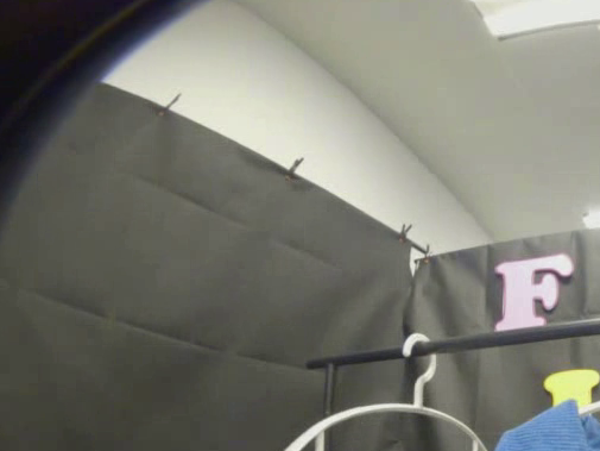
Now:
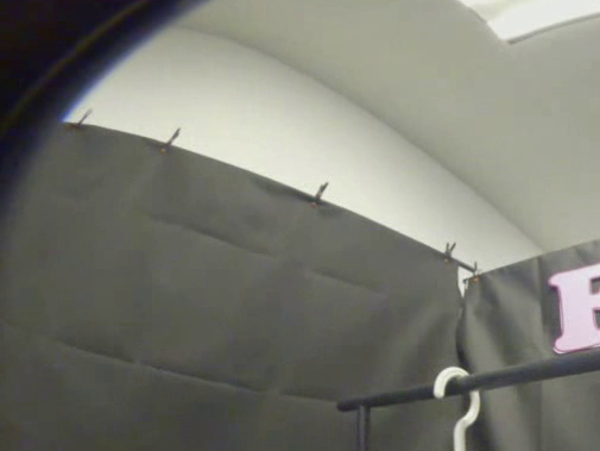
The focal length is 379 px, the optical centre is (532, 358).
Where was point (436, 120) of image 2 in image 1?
[411, 104]
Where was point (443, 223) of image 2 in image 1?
[404, 206]
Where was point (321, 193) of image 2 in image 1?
[295, 167]
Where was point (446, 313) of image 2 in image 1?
[395, 291]
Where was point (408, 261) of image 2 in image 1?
[366, 239]
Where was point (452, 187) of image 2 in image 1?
[414, 170]
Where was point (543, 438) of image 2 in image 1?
[477, 412]
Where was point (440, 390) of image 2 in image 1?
[407, 351]
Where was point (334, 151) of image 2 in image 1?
[314, 128]
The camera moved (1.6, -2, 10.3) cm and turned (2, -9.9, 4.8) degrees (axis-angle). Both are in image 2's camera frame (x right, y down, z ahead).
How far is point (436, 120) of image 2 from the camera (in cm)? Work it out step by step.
Match in image 1: (411, 104)
Lens distortion: too large to triangulate
Depth by eye: about 198.3 cm
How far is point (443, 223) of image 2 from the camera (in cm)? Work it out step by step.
Match in image 1: (404, 206)
Lens distortion: too large to triangulate
Depth by eye: about 213.1 cm
